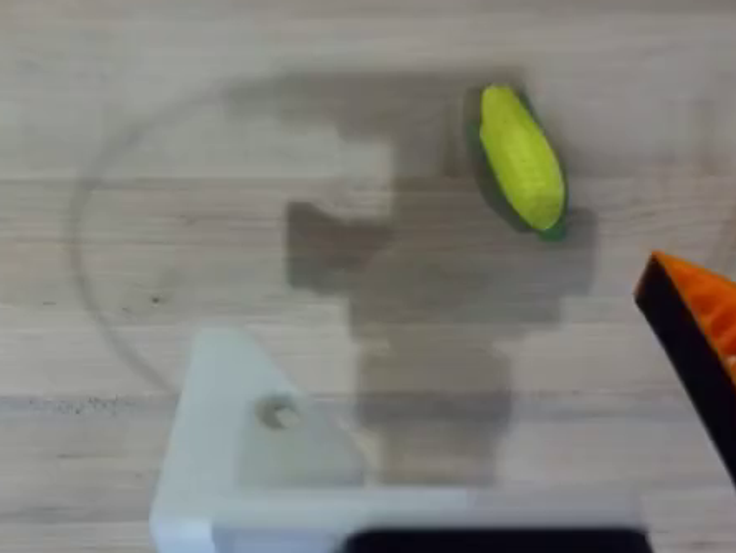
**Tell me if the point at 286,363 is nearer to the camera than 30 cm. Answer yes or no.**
no

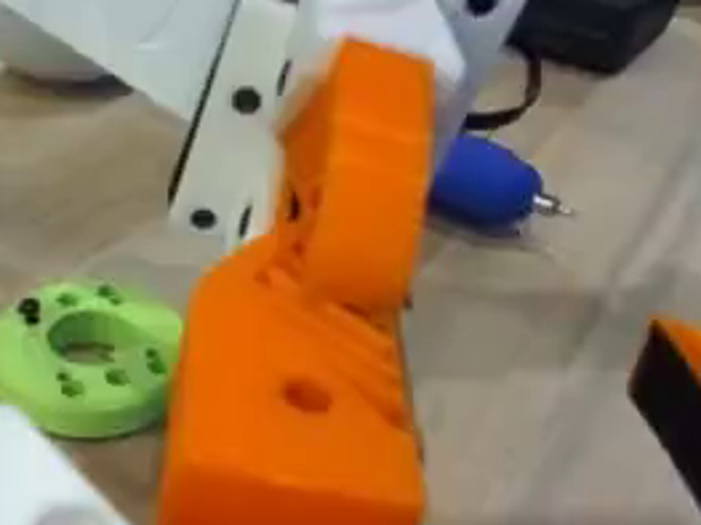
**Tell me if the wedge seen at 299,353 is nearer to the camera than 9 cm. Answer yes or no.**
no

